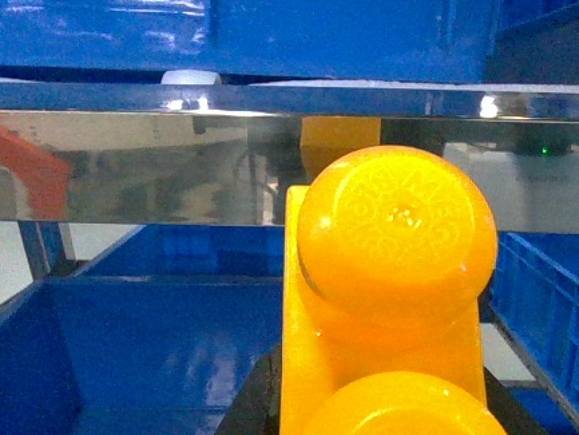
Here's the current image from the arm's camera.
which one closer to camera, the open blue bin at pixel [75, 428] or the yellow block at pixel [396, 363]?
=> The yellow block.
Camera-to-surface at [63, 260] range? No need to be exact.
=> Roughly 41 in.
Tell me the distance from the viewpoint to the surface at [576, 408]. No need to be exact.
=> Roughly 26 in.
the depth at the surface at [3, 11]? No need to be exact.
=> Roughly 9 in.
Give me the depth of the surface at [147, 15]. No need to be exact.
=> Roughly 9 in.
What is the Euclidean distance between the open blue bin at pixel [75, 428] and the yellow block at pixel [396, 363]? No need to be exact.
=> Roughly 25 in.
